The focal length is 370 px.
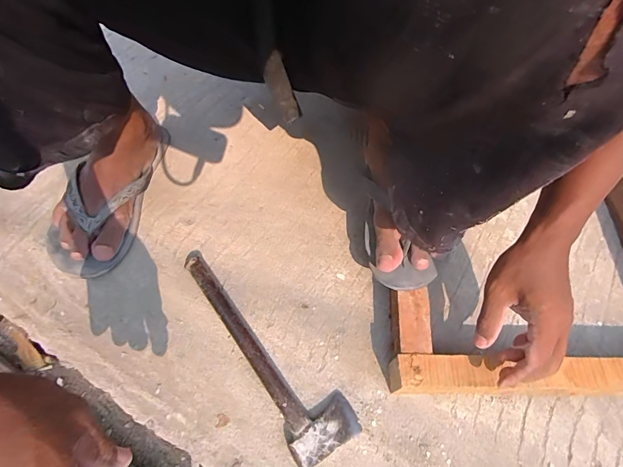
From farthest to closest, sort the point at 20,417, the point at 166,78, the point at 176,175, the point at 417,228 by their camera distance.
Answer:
the point at 166,78, the point at 176,175, the point at 417,228, the point at 20,417

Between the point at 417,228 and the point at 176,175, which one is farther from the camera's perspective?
the point at 176,175

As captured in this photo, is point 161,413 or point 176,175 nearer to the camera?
point 161,413

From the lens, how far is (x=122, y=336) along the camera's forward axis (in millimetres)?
449

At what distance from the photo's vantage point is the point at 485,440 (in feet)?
1.325

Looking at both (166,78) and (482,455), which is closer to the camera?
(482,455)

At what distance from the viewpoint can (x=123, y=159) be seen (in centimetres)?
48.8

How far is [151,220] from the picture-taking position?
520 millimetres

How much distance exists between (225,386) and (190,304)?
0.109m

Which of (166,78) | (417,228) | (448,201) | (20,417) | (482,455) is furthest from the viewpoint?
(166,78)

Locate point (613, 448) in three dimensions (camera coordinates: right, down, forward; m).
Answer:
(0.338, 0.241, 0.400)

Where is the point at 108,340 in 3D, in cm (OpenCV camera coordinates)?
(-23.9, 12.7, 44.5)

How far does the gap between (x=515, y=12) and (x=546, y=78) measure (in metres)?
0.026

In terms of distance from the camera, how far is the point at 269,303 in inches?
18.61

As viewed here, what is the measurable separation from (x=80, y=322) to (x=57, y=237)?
11.3 cm

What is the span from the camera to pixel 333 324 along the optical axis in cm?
46.2

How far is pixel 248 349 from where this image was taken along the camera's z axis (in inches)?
16.85

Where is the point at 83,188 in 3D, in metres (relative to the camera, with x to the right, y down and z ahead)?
(-0.285, -0.056, 0.475)

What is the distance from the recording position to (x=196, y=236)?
51.1cm

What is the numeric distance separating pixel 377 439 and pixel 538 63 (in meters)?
0.395

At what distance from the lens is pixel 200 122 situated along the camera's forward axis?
61.6 centimetres

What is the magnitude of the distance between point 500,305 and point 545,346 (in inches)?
1.93

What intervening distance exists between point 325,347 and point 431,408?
139 mm
